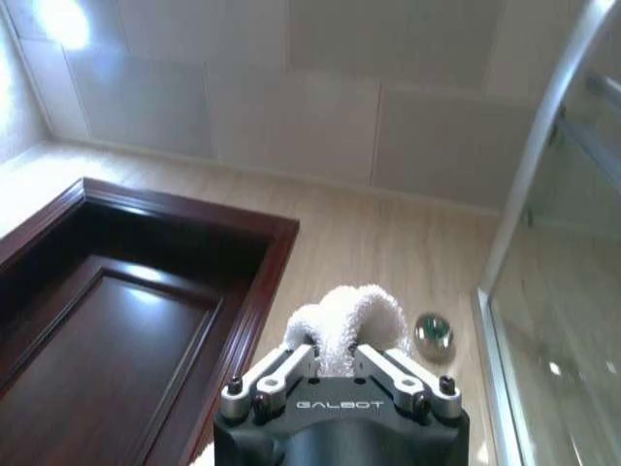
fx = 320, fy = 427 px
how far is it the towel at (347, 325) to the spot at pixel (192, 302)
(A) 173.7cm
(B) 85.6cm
B

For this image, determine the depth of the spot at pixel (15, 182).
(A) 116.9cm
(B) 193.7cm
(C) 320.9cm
A

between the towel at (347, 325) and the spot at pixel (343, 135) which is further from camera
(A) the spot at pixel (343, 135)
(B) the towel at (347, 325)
A

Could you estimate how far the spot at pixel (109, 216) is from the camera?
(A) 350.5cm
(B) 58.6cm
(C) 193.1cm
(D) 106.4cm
D

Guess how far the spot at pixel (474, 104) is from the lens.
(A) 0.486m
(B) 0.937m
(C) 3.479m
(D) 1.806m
B

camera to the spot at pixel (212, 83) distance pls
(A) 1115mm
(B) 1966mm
A

